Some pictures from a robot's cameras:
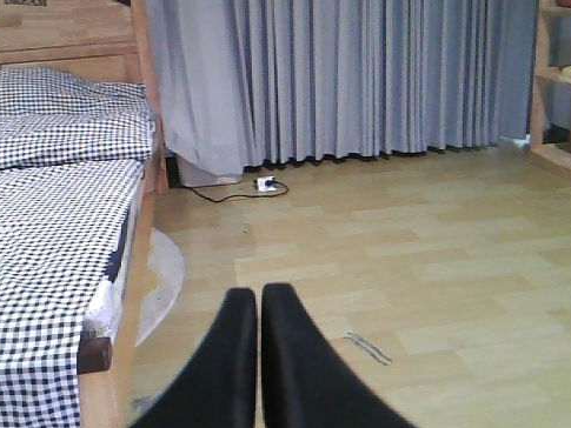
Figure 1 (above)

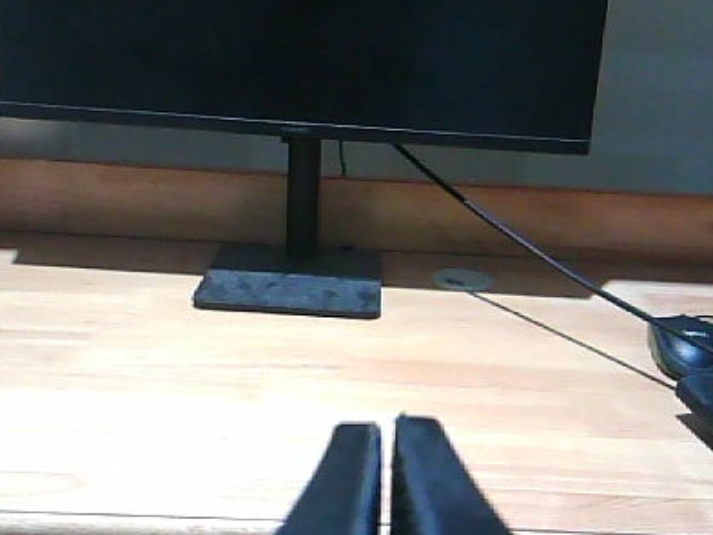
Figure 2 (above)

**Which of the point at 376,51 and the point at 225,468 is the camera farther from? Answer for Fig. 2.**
Of the point at 376,51 and the point at 225,468, the more distant from the viewpoint is the point at 376,51.

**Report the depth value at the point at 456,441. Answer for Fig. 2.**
Seen from the camera, the point at 456,441 lies at a depth of 0.62 m.

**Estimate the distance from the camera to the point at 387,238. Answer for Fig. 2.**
The z-distance from the camera to the point at 387,238 is 0.99 m.

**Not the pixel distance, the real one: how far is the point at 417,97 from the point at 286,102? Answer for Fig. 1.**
distance from the point at 417,97 to the point at 286,102 is roughly 0.74 m

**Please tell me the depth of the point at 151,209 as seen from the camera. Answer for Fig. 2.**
The camera sees the point at 151,209 at a depth of 1.04 m.

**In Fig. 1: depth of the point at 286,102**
Seen from the camera, the point at 286,102 lies at a depth of 3.23 m.

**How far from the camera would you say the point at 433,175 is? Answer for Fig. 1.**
The camera sees the point at 433,175 at a depth of 3.15 m.

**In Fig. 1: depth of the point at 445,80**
From the lens, the point at 445,80 is about 3.32 m away.

